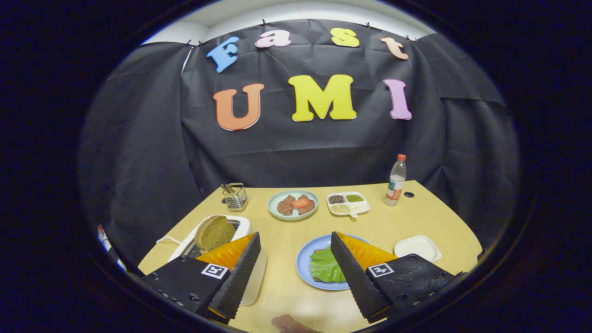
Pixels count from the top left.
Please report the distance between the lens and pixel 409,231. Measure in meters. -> Somewhere near 0.354 meters.
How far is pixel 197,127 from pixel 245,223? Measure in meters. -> About 0.835 meters apart.
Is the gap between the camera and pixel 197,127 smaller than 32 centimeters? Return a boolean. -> false
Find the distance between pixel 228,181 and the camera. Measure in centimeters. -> Approximately 87.7 centimeters.
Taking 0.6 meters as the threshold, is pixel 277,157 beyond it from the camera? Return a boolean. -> true
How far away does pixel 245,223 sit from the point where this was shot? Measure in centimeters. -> Roughly 25.3 centimeters from the viewpoint.
